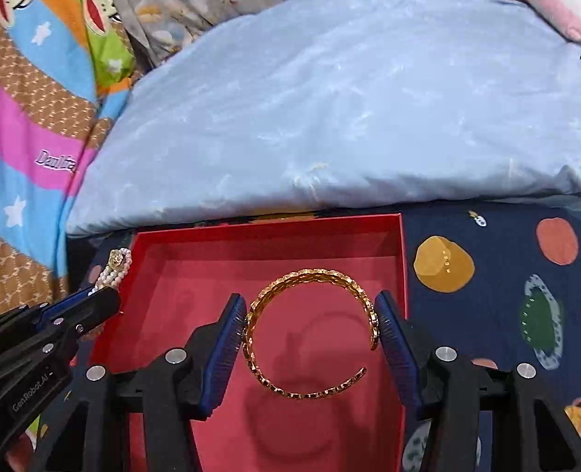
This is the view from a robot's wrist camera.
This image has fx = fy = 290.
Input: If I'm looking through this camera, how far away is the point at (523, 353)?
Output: Roughly 13.3 centimeters.
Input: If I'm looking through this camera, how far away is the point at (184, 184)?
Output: Roughly 29.6 centimeters.
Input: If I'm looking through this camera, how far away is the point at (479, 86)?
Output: Roughly 25.2 centimeters.
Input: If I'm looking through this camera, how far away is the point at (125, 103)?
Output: Roughly 60.1 centimeters.
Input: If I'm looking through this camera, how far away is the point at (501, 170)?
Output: Roughly 18.7 centimeters.
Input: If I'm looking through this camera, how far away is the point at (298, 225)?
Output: Roughly 20.2 centimeters.
